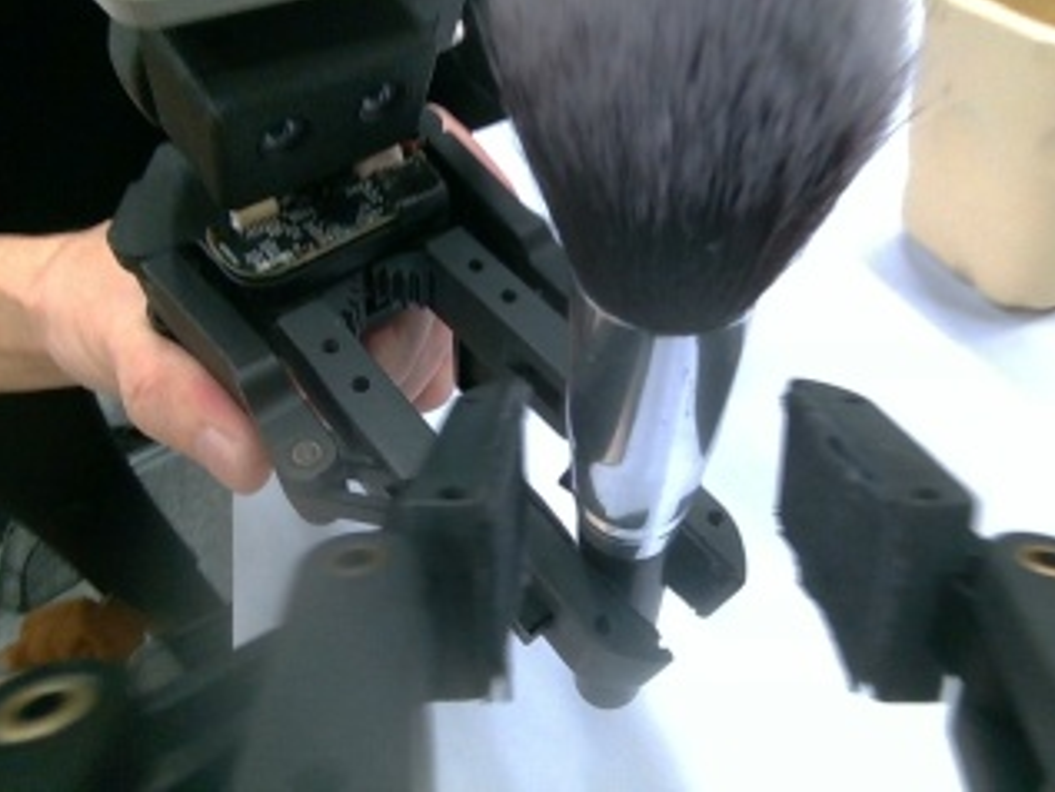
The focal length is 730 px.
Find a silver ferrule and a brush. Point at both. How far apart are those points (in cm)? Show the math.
Silver ferrule: pixel (647, 381), depth: about 7.7 cm
Brush: pixel (703, 101), depth: about 4.3 cm
Gap in the image plane: about 1.6 cm
Depth gap = 7.7 - 4.3 = 3.4 cm
Total distance = sqrt(gap in the image plane^2 + depth gap^2) = sqrt(1.6^2 + 3.4^2) = 3.8 cm
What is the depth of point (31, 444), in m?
0.372
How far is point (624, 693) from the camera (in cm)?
12.7
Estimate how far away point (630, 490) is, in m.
0.095
